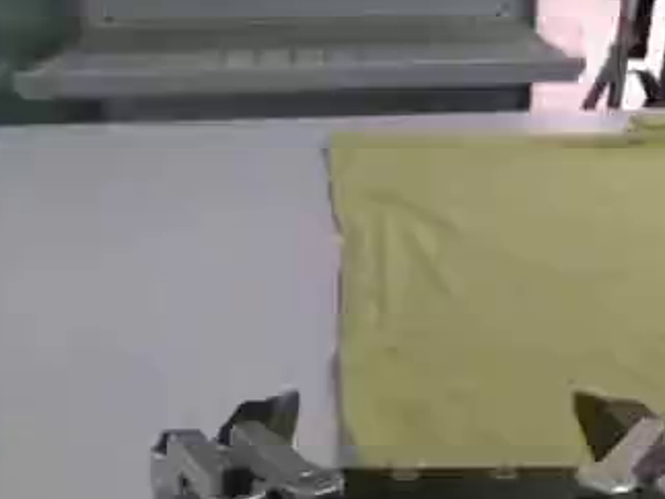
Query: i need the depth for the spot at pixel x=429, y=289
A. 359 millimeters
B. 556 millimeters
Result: A
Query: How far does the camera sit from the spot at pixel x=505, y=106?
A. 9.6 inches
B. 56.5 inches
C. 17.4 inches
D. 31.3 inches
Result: B
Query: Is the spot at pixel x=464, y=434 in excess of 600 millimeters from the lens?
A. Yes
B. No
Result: B
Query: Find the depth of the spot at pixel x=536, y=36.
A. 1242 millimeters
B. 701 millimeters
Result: A
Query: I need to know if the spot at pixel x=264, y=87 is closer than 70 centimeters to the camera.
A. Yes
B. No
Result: B
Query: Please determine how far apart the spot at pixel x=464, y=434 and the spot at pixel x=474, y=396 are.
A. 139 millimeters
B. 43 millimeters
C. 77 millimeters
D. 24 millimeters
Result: D
